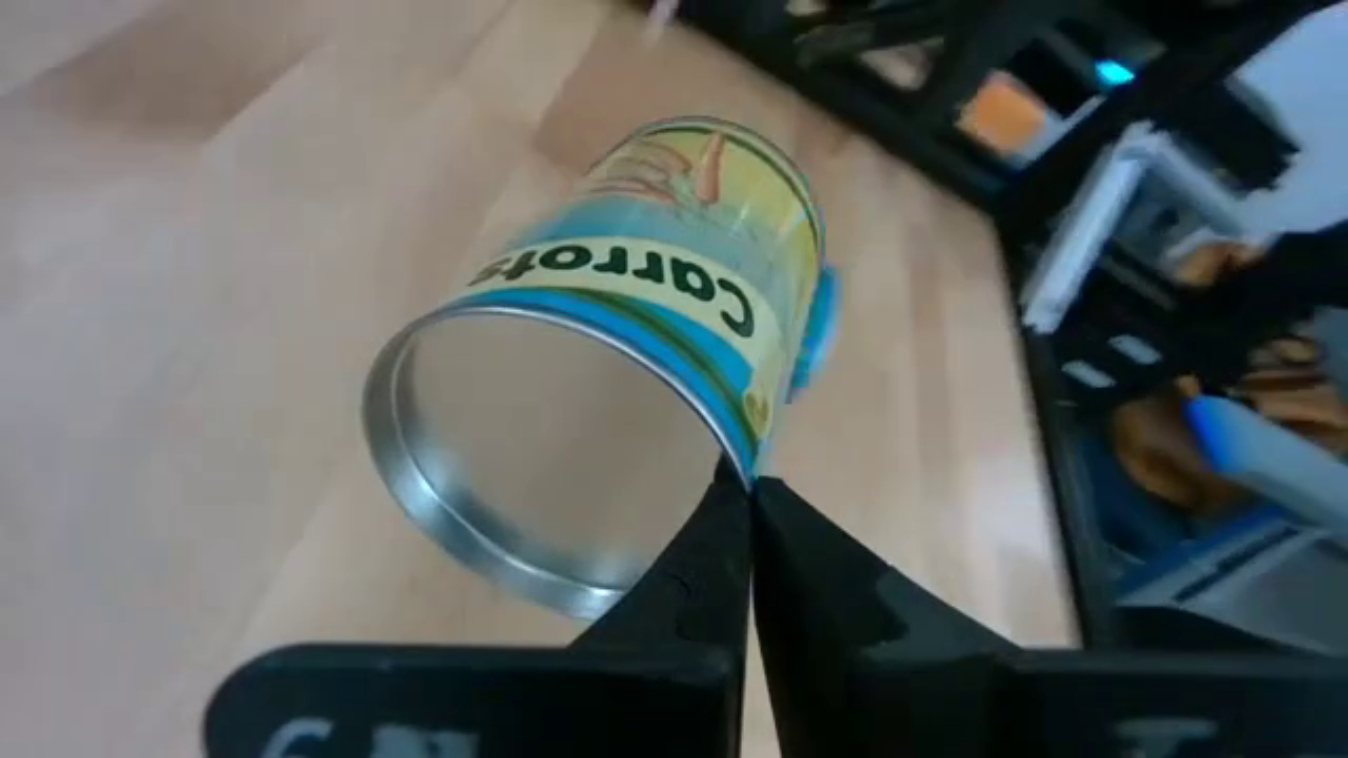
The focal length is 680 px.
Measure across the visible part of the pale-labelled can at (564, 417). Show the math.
Real size ≈ 11.2 cm
Endpoints: (429, 535), (813, 203)
Size in the image = √((813 − 429)² + (535 − 203)²) = 508 px
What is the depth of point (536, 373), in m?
0.13
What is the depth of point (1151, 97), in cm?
44.0
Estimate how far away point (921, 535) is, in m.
0.31
